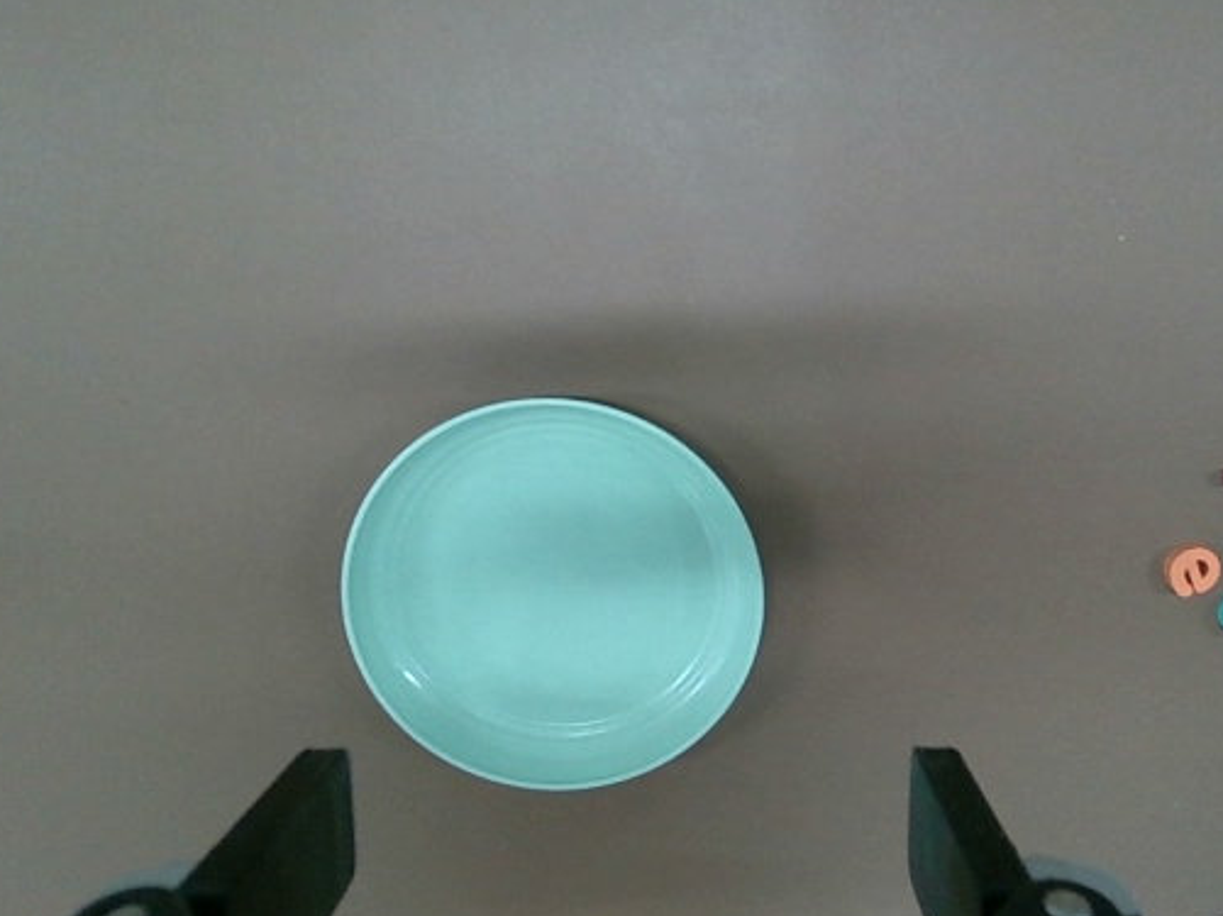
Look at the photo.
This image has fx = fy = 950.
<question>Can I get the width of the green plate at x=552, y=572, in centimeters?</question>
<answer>19.6 cm</answer>
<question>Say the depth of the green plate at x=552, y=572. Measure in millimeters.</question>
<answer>459 mm</answer>
